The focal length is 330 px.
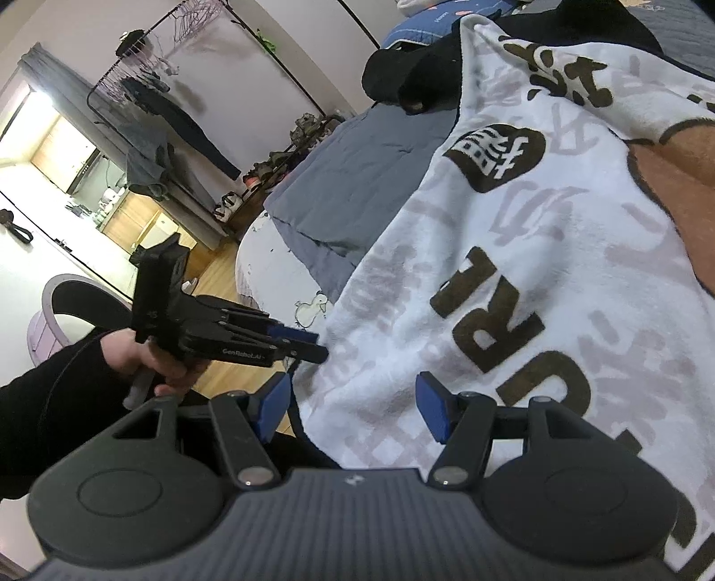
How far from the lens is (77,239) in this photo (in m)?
2.363

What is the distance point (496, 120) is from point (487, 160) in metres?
0.074

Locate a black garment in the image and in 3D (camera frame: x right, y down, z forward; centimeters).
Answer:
[402,75], at (7.9, -37.7, 46.3)

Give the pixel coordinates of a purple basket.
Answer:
(56, 309)

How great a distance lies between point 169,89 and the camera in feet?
4.597

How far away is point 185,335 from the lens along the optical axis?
0.259 meters

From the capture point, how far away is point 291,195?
0.569 meters

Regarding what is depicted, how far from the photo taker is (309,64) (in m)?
1.542

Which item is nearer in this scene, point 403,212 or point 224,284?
point 403,212

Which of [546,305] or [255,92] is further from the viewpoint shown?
[255,92]

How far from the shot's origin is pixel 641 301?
14.1cm

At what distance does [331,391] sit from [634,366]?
0.738ft

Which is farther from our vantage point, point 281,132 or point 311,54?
point 281,132

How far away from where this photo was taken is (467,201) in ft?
0.888

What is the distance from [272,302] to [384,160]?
246 mm

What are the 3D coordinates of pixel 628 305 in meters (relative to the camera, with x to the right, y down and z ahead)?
(0.159, 0.003, 0.146)

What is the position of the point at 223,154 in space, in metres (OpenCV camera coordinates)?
(-0.847, -0.939, 1.884)

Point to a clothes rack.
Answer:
[153, 30]

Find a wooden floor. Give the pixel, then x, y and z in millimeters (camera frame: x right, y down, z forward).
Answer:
[219, 267], at (-851, -208, 1976)

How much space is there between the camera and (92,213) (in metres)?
2.837

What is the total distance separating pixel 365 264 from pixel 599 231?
0.205 m
